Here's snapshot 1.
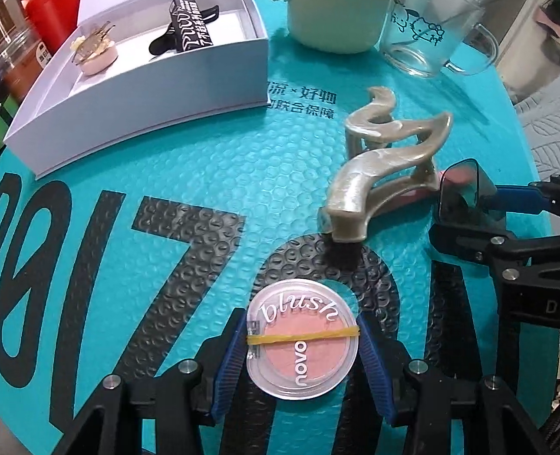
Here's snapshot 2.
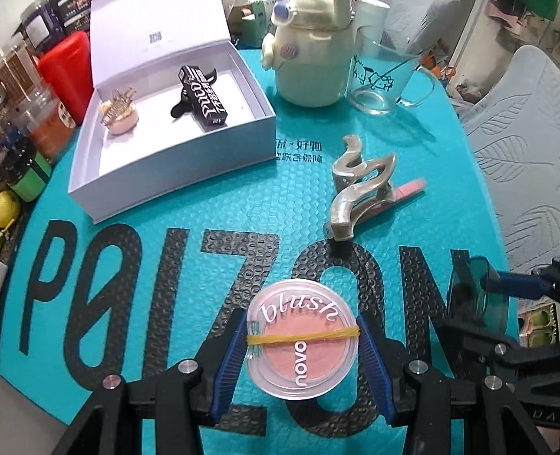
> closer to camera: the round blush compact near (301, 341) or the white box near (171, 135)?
The round blush compact
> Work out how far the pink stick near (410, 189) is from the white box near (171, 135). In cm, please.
About 29.1 cm
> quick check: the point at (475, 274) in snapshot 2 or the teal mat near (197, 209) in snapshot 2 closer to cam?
The point at (475, 274) in snapshot 2
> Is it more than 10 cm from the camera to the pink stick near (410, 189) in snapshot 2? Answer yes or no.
Yes
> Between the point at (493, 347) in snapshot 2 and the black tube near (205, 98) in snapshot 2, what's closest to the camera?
The point at (493, 347) in snapshot 2
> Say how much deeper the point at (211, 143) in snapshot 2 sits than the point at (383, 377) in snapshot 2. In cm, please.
About 16.7 cm
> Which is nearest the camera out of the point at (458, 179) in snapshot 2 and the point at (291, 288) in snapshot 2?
The point at (291, 288) in snapshot 2
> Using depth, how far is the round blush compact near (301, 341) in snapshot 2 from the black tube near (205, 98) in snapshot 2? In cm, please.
About 29.7 cm
